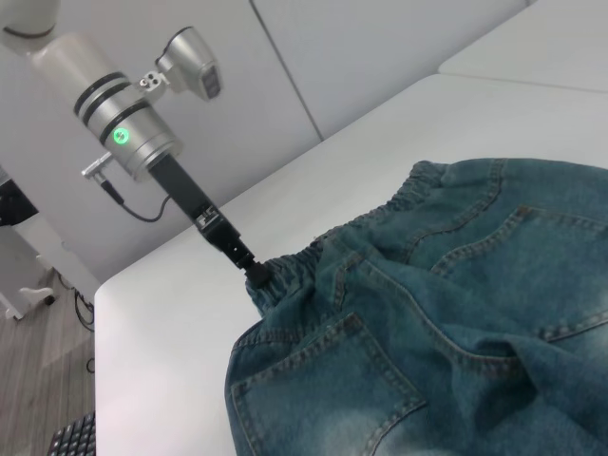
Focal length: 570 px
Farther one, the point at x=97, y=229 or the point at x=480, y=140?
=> The point at x=97, y=229.
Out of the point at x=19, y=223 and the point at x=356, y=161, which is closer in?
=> The point at x=356, y=161.
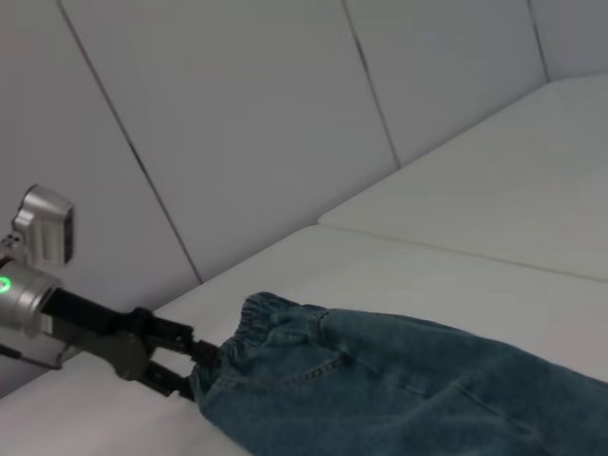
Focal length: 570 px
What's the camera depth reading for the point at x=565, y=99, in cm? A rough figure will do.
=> 95 cm.
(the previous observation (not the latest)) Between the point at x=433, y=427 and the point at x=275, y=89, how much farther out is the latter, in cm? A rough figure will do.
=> 47 cm.
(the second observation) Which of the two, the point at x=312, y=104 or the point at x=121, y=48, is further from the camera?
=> The point at x=312, y=104.
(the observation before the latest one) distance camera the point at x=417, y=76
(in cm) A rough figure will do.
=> 88 cm.
